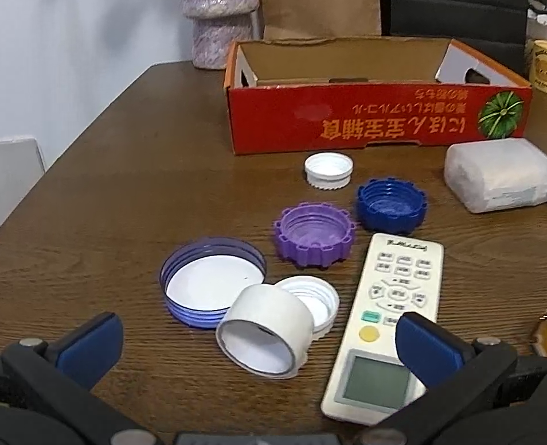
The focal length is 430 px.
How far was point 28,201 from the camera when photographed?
36.6 centimetres

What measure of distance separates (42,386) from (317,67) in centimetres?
57.8

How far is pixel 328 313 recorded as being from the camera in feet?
0.751

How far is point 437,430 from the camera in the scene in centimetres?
6.3

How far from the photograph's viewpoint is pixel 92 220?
335 mm

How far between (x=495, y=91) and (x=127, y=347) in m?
0.398

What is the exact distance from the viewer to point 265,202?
34.5 cm

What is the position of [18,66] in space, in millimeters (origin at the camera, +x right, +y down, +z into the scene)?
(-567, -345, 785)

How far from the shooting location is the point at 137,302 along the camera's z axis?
25.9 cm

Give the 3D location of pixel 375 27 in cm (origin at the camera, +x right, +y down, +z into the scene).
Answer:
(17.4, -32.4, 65.2)

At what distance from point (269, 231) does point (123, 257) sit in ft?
0.355

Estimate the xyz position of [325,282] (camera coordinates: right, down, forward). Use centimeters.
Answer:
(3.0, 3.5, 24.5)

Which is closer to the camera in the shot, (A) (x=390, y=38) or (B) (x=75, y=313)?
(B) (x=75, y=313)

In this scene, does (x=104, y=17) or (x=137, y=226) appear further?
(x=104, y=17)

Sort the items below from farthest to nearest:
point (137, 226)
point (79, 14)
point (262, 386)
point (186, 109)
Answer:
point (79, 14), point (186, 109), point (137, 226), point (262, 386)

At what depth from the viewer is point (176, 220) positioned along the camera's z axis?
33.0cm

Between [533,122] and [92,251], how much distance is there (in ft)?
1.736

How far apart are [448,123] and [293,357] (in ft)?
1.022

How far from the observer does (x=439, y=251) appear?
0.822 feet

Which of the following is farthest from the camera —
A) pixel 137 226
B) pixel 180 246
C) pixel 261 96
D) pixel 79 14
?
pixel 79 14

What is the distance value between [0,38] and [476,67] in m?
0.930

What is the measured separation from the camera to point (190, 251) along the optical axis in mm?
282

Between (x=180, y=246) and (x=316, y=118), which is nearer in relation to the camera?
(x=180, y=246)
